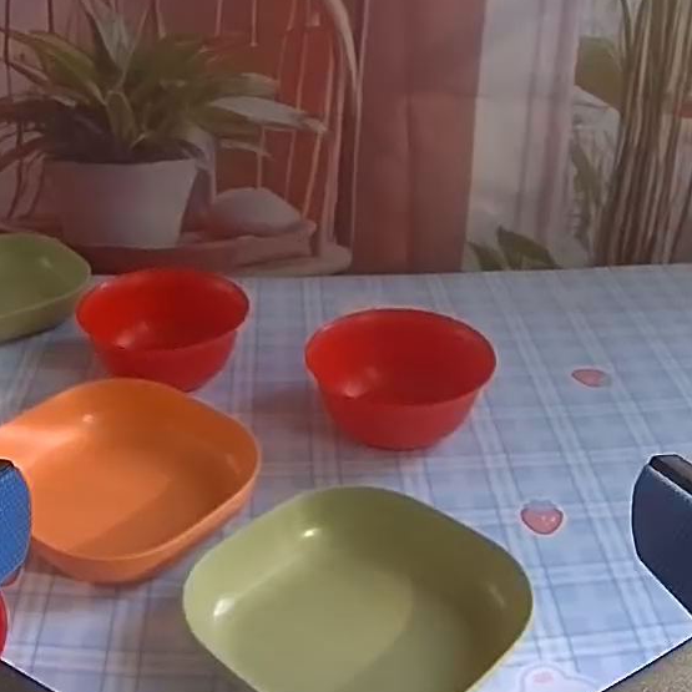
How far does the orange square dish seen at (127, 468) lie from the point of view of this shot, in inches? The orange square dish seen at (127, 468) sits about 21.1in away.
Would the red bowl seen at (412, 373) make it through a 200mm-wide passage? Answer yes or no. Yes
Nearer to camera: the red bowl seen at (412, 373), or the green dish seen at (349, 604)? the green dish
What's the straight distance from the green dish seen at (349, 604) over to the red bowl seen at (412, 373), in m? I'd say 0.200m.
